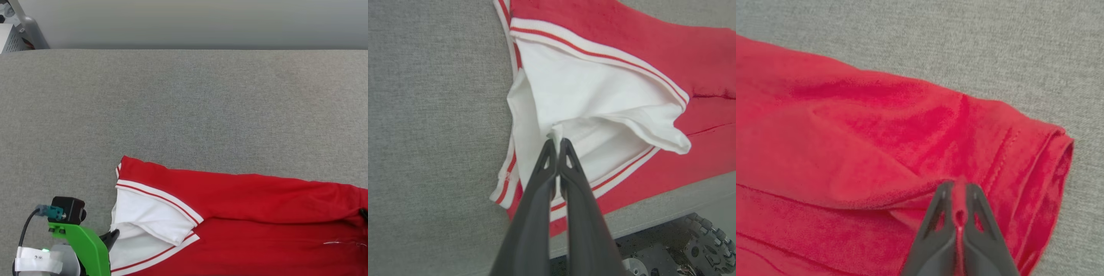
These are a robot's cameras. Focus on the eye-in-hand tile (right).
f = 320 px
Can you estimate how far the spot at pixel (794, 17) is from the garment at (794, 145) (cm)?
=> Around 10.2 cm
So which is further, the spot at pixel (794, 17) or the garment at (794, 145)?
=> The spot at pixel (794, 17)
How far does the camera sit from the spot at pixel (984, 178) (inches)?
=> Around 5.0 in
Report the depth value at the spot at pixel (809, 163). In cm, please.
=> Around 15.6 cm
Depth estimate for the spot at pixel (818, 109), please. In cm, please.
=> Around 16.7 cm
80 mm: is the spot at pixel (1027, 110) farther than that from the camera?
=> Yep
